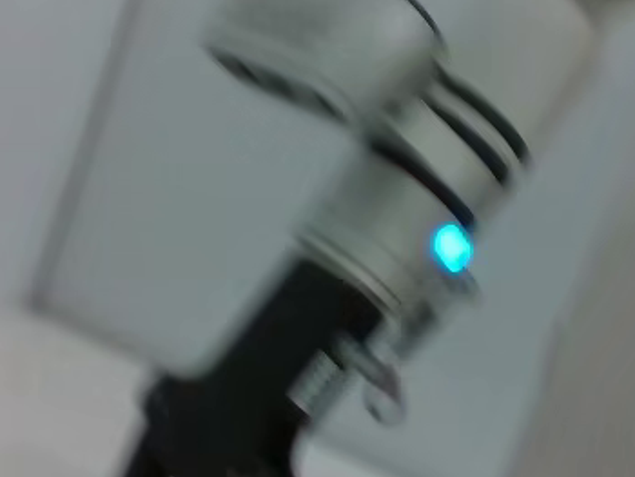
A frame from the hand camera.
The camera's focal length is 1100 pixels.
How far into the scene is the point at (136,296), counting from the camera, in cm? about 92 centimetres
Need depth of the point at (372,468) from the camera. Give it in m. about 0.92 metres
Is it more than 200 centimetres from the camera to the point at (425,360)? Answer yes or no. no
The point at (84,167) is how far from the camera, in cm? about 93 centimetres
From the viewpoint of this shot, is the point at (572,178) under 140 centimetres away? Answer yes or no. yes
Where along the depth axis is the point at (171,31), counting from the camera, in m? about 0.88 metres
